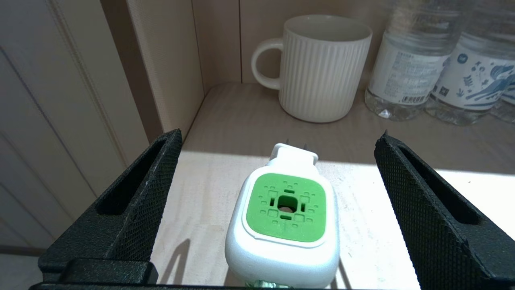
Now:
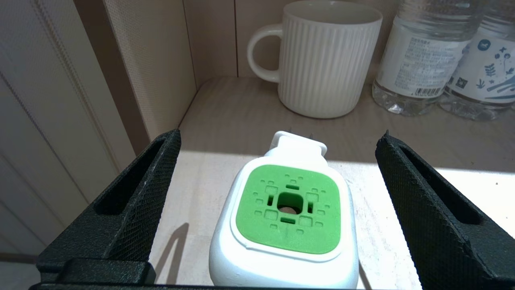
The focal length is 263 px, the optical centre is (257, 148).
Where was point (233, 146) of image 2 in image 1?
[238, 148]
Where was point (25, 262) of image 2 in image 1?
[35, 255]
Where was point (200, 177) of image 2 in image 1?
[210, 175]
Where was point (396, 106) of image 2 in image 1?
[386, 111]
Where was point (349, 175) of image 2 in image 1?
[341, 174]
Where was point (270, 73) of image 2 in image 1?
[272, 81]
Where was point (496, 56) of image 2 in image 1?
[473, 69]
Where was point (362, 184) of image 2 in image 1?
[351, 182]
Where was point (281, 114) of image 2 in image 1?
[281, 118]
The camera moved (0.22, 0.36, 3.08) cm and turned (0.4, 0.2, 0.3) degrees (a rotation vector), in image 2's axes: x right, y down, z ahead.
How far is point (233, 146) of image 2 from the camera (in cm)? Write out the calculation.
Same point in image 1: (238, 148)
Lens distortion: small
Without the rotation = (238, 148) rotated by (-0.4, -0.2, -0.3) degrees = (237, 150)
Parallax in x = 237 - 233 = 4 px, too small to triangulate
Depth ~ 24.2 cm
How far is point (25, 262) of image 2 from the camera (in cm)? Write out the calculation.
Same point in image 1: (35, 255)
Lens distortion: small
Without the rotation = (35, 255) rotated by (-0.4, -0.2, -0.3) degrees = (33, 259)
Parallax in x = 33 - 25 = 8 px, too small to triangulate
Depth ~ 94.8 cm
